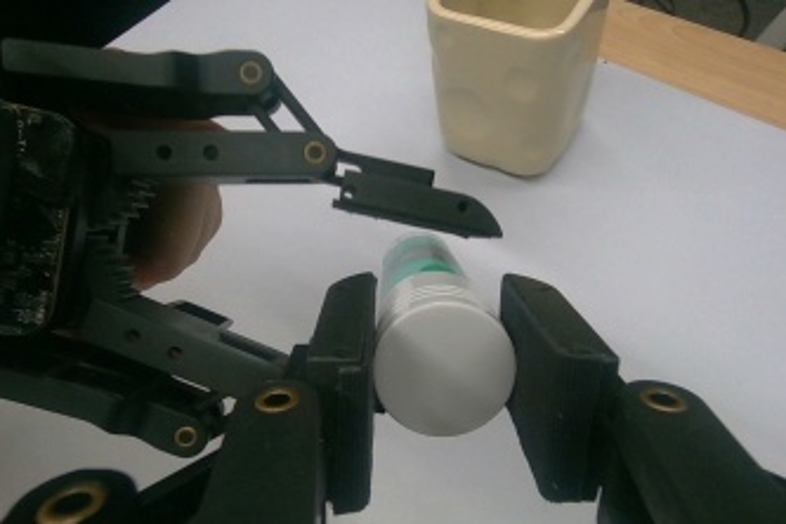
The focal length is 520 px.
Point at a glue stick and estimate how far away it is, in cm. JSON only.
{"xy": [440, 355], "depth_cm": 8.8}
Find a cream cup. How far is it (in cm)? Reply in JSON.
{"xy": [515, 76], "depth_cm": 26.3}
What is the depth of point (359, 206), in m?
0.125
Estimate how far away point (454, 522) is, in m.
0.240
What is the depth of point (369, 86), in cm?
40.6
